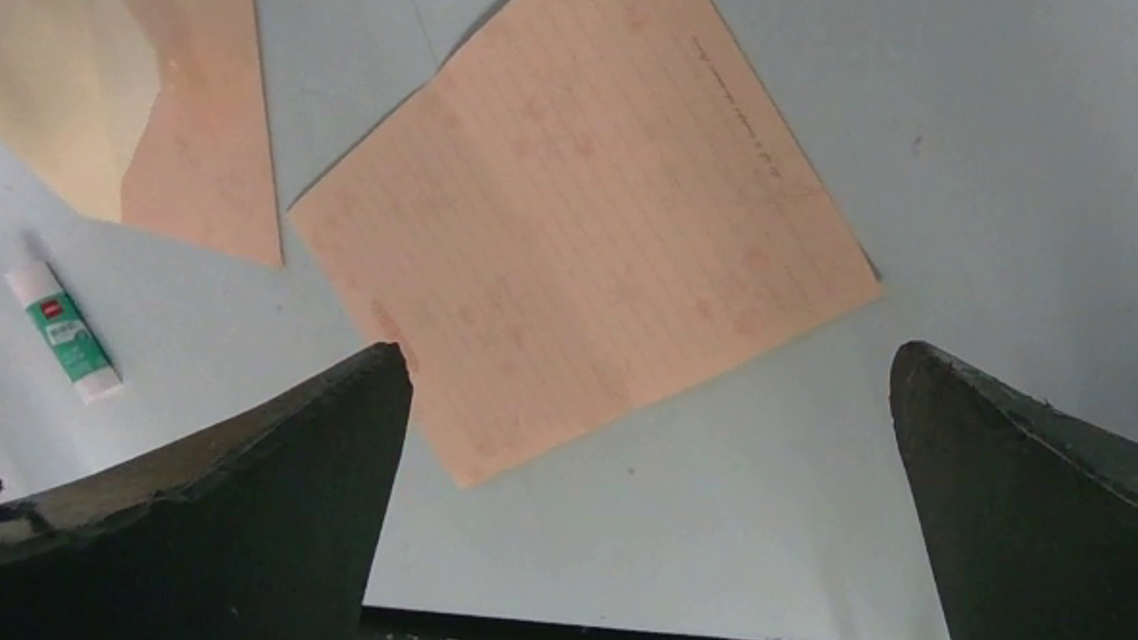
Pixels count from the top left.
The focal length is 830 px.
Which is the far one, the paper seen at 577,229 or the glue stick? the glue stick
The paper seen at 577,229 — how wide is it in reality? 14.0 cm
